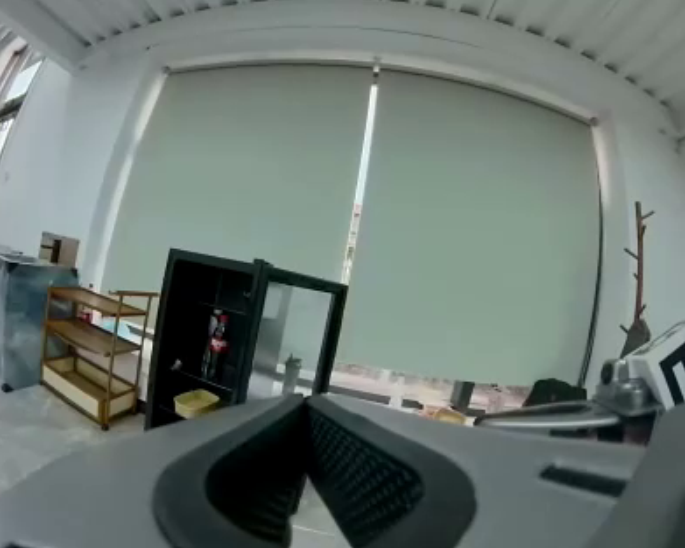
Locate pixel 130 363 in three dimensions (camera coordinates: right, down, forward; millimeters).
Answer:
(-1324, 587, 1316)

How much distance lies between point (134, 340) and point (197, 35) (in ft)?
7.987

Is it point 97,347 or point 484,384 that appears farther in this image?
point 484,384

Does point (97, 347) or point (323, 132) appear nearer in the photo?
point (97, 347)

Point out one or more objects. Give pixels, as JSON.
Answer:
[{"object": "slim red-labelled soda bottle", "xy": [214, 335]}]

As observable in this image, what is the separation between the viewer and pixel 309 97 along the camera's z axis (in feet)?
5.316

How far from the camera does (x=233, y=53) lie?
5.165 ft

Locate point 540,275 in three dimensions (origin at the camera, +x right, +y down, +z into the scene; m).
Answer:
(1.260, 0.016, 1.522)

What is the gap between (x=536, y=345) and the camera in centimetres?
149.3

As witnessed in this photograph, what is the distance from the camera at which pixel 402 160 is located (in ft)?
5.182

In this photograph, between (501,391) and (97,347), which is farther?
(501,391)

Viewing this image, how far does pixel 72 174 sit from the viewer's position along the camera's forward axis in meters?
1.390

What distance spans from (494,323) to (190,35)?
9.878ft

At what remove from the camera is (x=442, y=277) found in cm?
152.7

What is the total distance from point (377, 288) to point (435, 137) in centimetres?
104.8

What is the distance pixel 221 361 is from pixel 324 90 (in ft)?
5.986

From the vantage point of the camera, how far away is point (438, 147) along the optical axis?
1.583 metres

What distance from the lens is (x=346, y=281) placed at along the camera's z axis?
5.018 ft
